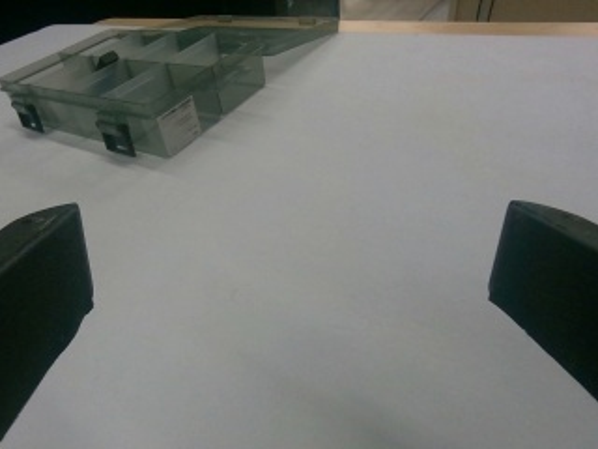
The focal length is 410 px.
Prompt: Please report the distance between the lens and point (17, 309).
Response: Somewhere near 6 centimetres.

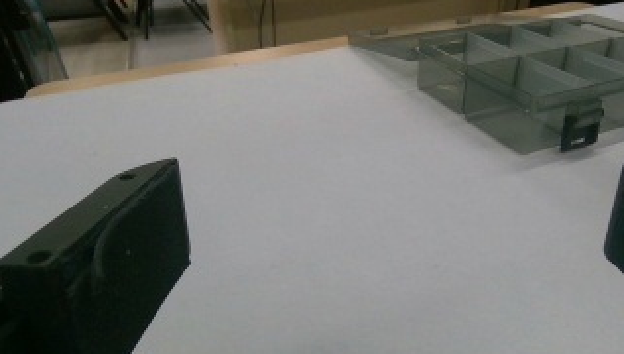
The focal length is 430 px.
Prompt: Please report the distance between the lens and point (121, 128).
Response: Somewhere near 33 centimetres.

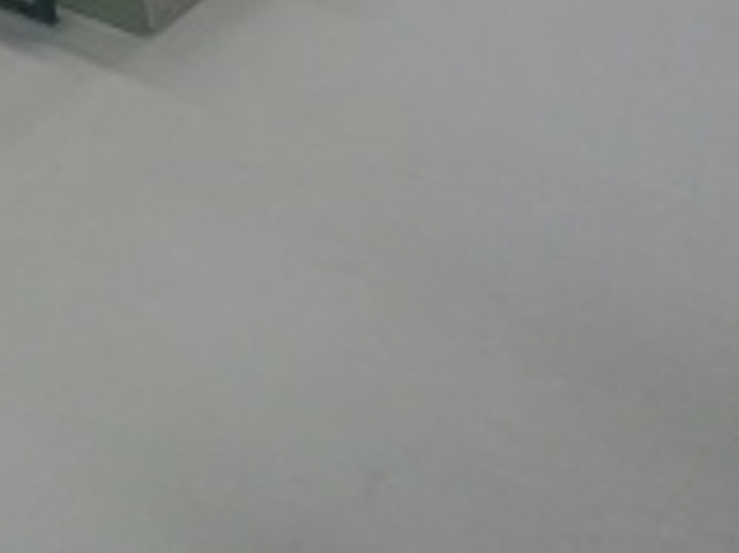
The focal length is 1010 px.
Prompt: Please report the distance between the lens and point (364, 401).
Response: Somewhere near 18 centimetres.

